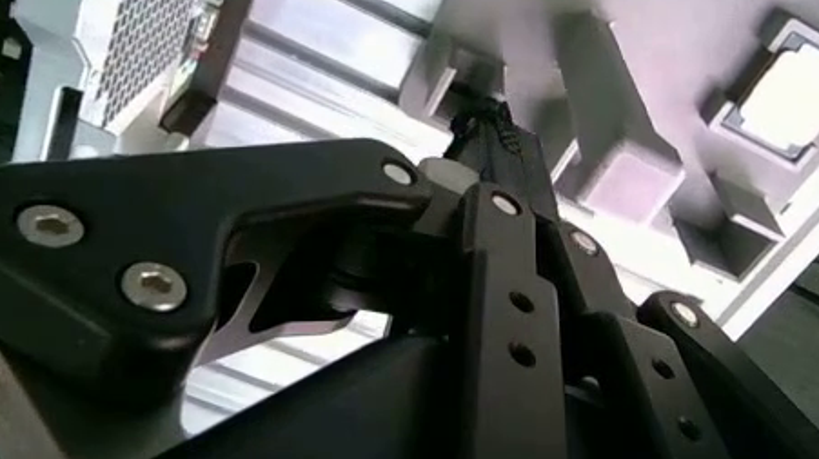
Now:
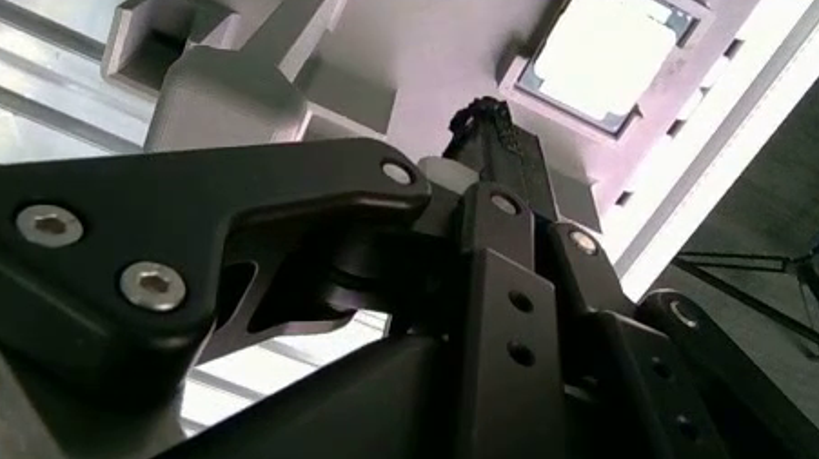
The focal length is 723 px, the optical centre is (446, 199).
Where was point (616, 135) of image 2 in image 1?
[794, 160]
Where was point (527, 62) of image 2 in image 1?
[733, 106]
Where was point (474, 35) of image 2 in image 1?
[690, 84]
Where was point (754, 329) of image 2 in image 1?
[795, 317]
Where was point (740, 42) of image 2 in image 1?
out of view
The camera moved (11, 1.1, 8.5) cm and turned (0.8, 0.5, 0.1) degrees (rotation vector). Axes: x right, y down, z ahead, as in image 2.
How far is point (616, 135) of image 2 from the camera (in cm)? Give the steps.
In image 1: (794, 160)
Lens distortion: small
Without the rotation = (794, 160) rotated by (-0.8, -0.5, -0.1) degrees = (786, 170)
Parallax in x = 786 - 616 = 170 px
Pixels from centre = 786 - 446 = 340 px
Depth = (focal length * move right - pixels from centre * move ahead) / parallax = (723 * 11 - 340 * 8.5) / 170 = (7953 - 2890) / 170 = 5063 / 170 = 29.8 cm
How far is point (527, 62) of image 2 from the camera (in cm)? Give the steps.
In image 1: (733, 106)
Lens distortion: small
Without the rotation = (733, 106) rotated by (-0.8, -0.5, -0.1) degrees = (725, 116)
Parallax in x = 725 - 527 = 198 px
Pixels from centre = 725 - 446 = 279 px
Depth = (focal length * move right - pixels from centre * move ahead) / parallax = (723 * 11 - 279 * 8.5) / 198 = (7953 - 2371.5) / 198 = 5581.5 / 198 = 28.2 cm
